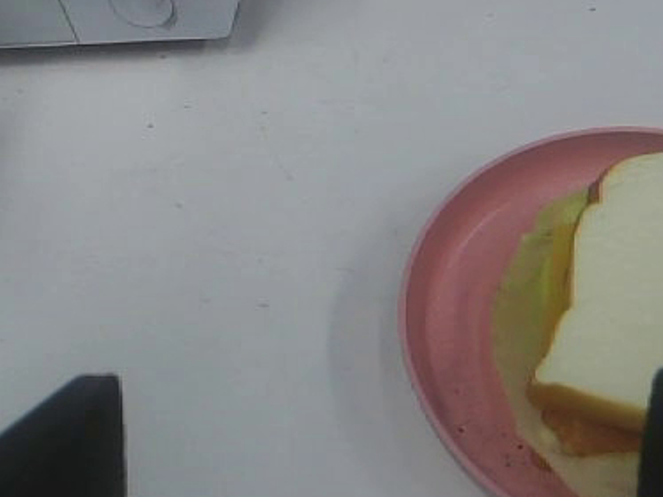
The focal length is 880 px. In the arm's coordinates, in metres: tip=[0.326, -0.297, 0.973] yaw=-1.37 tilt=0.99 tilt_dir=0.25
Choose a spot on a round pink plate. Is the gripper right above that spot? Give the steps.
Round pink plate: at (440, 277)
Going straight down, the gripper lands: below the image
Offset right in the image: about 0.015 m
Offset up in the image: about 0.167 m
Image right, in the arm's axes = (cos(yaw), sin(yaw)) = (cos(-1.37), sin(-1.37)) = (0.199, -0.980)
Image up, in the arm's axes = (-sin(yaw), cos(yaw)) = (0.980, 0.199)
Move = offset right * image right + offset up * image up = 0.015 * (0.199, -0.980) + 0.167 * (0.980, 0.199) = (0.167, 0.019) m
Target = tip + move = (0.326, -0.297) + (0.167, 0.019) = (0.493, -0.278) m
Length of the move = sqrt(0.167^2 + 0.019^2) = 0.168 m
Lined up (within 0.02 m)? 0.168 >= 0.02, so no
